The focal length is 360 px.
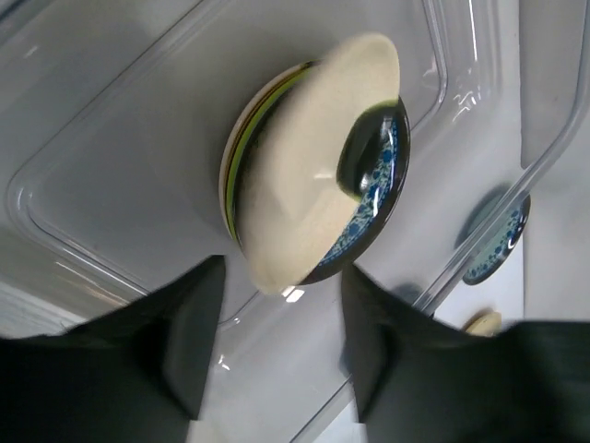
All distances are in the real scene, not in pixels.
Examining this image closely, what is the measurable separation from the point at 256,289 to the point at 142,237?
4.31 inches

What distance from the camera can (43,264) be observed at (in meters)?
0.198

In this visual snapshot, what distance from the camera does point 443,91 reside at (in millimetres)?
327

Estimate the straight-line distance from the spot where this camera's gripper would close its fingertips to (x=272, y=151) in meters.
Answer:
0.064

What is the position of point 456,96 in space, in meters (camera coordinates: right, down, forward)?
(0.153, -0.122, 0.341)

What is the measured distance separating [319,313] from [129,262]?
201 millimetres

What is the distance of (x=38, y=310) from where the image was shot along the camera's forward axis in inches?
8.16

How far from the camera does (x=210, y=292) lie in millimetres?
129

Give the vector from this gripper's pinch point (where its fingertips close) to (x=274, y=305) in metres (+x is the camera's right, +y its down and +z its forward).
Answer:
(-0.012, 0.054, 0.172)

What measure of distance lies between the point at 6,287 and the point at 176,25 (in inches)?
6.52

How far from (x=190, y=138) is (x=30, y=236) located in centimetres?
9.9

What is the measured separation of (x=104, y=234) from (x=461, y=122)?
33.6 cm

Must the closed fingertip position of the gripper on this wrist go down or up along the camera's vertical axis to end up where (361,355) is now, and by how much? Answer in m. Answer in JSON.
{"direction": "down", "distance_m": 0.020}

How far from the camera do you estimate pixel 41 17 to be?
0.153 metres

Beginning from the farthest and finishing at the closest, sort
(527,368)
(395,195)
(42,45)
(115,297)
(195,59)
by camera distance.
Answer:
(395,195)
(115,297)
(195,59)
(42,45)
(527,368)

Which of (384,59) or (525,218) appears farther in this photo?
(525,218)

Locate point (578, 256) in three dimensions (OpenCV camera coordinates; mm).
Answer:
(432, 47, 546)

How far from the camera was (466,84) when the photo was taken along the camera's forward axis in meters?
0.340

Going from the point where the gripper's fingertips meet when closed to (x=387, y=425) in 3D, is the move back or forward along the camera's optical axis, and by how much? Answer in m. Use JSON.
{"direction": "back", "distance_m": 0.074}

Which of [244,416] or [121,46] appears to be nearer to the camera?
[121,46]

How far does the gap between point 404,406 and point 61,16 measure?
197 millimetres

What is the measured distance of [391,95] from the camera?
8.24 inches

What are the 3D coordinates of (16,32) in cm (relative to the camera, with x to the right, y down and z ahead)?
(-11.8, -8.1, 15.1)

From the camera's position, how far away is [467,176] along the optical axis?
16.45 inches

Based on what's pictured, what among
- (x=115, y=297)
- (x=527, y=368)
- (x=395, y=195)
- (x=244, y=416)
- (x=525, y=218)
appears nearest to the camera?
(x=527, y=368)

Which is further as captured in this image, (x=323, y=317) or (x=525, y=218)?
(x=525, y=218)

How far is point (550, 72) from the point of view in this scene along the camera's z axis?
0.301 metres
